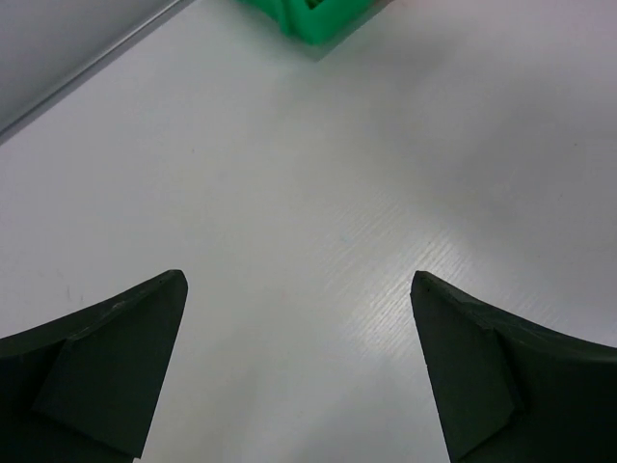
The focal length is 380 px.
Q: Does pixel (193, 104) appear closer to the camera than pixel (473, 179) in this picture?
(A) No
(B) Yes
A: (A) No
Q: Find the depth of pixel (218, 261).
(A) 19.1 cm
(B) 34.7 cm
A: (B) 34.7 cm
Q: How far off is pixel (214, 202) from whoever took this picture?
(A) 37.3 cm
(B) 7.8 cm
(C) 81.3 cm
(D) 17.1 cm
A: (A) 37.3 cm
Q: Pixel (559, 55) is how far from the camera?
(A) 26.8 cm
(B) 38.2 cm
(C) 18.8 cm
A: (B) 38.2 cm
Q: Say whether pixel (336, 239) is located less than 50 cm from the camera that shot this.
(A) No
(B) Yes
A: (B) Yes
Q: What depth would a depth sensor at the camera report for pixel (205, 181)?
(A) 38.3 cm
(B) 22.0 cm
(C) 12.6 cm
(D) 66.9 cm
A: (A) 38.3 cm
